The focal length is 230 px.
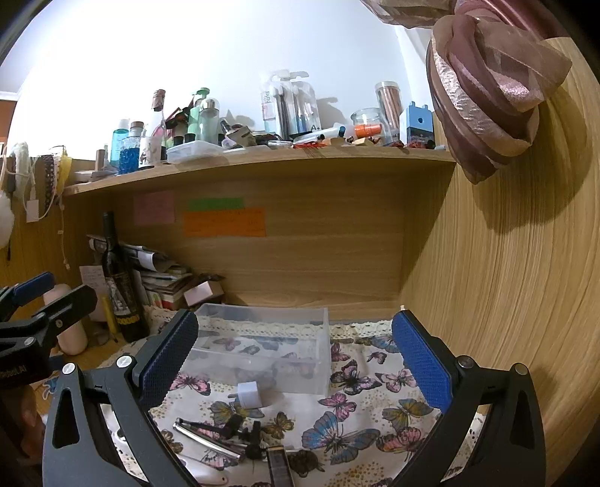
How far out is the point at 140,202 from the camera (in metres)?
0.520

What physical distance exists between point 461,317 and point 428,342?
249 mm

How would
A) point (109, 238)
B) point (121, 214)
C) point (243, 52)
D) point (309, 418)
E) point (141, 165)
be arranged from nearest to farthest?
1. point (309, 418)
2. point (141, 165)
3. point (109, 238)
4. point (243, 52)
5. point (121, 214)

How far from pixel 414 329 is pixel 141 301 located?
53.4cm

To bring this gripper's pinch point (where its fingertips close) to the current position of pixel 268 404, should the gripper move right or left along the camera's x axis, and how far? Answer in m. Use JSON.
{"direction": "left", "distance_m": 0.038}

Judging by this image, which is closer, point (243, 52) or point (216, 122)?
point (216, 122)

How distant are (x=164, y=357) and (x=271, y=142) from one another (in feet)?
0.940

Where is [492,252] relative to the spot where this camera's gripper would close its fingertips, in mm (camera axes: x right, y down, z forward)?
(221, -33, 60)

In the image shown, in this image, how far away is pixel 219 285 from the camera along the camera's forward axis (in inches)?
21.41

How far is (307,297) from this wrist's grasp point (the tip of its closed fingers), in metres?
0.416

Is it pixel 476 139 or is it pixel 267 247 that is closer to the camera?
pixel 476 139

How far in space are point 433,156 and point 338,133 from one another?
0.434 feet

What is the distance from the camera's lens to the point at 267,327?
0.472 meters

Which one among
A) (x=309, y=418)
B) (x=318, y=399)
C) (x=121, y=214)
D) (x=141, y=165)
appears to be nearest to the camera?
(x=309, y=418)

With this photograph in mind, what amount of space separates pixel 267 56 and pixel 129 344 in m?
0.755

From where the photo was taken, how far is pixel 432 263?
344mm

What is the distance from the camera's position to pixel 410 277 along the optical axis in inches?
17.20

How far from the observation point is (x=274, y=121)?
0.424 m

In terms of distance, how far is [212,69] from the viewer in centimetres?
45.2

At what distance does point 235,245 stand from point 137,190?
296 millimetres

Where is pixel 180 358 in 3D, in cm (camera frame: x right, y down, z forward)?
(-4.7, 4.5, 8.0)

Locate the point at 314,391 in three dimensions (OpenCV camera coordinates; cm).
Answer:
(3.0, 21.0, 29.5)

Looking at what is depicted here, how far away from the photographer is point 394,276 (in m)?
0.505

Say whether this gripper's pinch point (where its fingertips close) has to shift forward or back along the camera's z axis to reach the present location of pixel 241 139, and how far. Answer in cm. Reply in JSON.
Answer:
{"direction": "forward", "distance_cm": 13.7}

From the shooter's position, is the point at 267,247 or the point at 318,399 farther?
the point at 267,247

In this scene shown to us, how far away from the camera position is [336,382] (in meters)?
0.322

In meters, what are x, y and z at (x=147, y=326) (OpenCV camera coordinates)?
(-0.337, 0.177, 0.434)
